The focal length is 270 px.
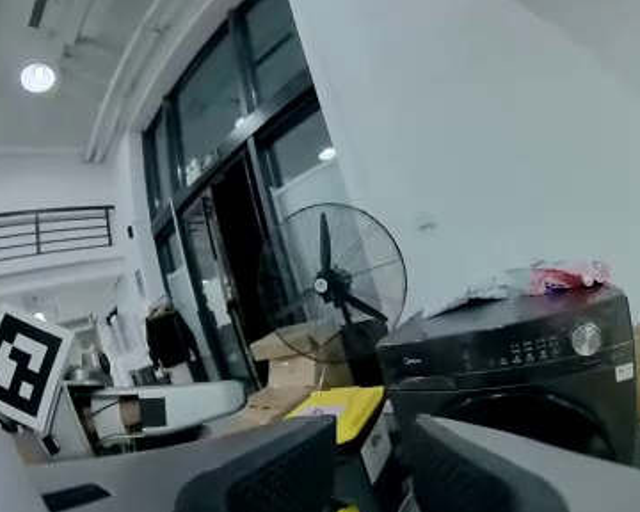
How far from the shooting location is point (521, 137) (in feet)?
3.045

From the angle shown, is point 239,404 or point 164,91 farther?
point 164,91

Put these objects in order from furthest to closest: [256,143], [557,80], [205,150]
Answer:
[205,150] > [256,143] > [557,80]

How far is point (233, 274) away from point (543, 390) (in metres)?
2.625

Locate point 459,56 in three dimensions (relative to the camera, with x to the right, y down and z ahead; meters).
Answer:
(0.631, -1.013, 1.058)

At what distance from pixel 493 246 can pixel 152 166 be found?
15.854 ft

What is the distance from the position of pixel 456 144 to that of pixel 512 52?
0.548 metres

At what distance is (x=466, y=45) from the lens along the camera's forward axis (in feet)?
3.377

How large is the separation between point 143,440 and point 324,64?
1932 mm

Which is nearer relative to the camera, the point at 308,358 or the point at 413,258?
the point at 413,258

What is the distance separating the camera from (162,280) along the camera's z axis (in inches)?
153.91

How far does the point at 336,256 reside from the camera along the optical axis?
127.8cm

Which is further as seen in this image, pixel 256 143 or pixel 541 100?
pixel 256 143

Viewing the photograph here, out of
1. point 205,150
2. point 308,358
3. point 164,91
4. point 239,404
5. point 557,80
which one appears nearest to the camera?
point 239,404

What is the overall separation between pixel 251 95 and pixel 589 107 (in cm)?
265.1

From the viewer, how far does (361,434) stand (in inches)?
32.38

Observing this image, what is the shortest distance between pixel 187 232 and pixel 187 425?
3578 mm

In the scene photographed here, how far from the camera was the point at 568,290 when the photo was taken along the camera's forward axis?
17.79 inches

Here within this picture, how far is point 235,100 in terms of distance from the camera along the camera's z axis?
264.5 centimetres

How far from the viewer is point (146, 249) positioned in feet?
12.640

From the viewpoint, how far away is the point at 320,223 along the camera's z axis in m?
1.262

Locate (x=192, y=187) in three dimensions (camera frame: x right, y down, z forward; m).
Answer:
(-1.446, -0.779, 2.994)

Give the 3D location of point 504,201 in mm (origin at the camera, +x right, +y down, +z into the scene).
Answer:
(792, -259, 1000)
